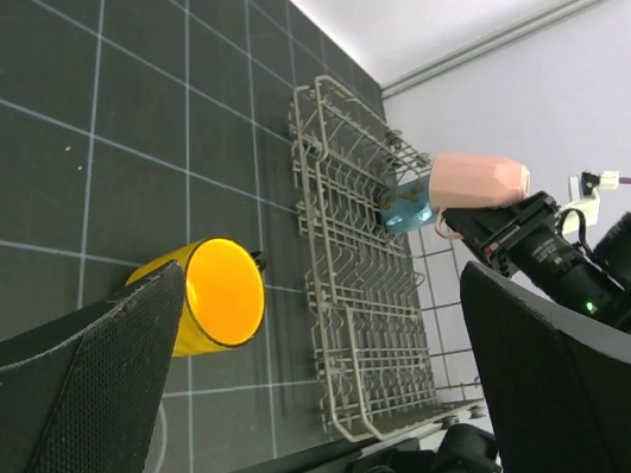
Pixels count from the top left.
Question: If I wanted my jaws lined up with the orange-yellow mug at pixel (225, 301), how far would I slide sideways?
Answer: left by 0.088 m

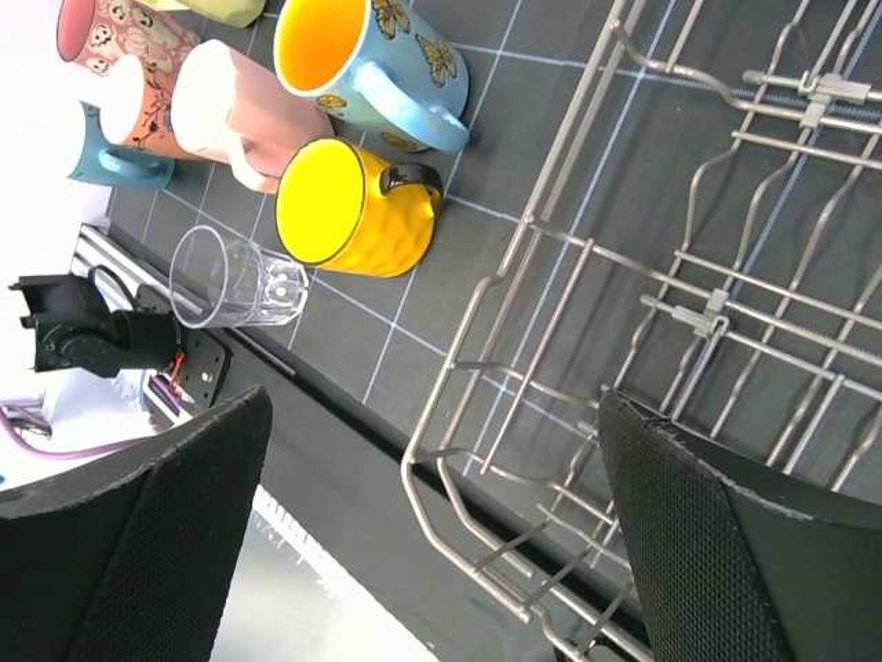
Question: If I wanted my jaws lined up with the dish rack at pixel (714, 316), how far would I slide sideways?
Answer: right by 0.147 m

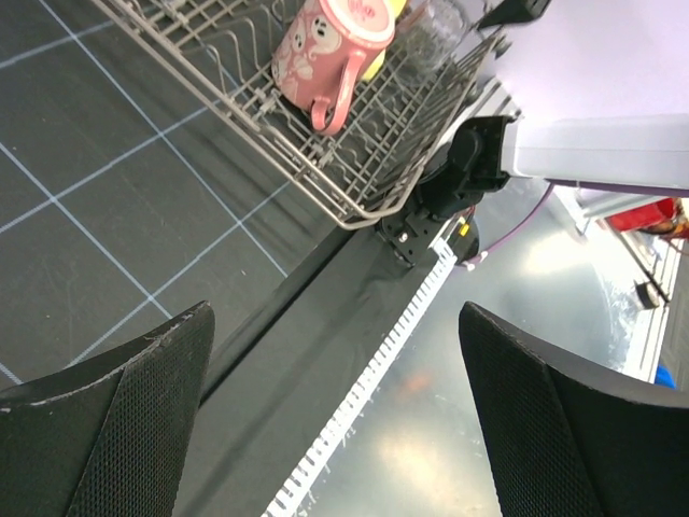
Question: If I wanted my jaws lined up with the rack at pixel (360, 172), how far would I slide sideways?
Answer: right by 0.023 m

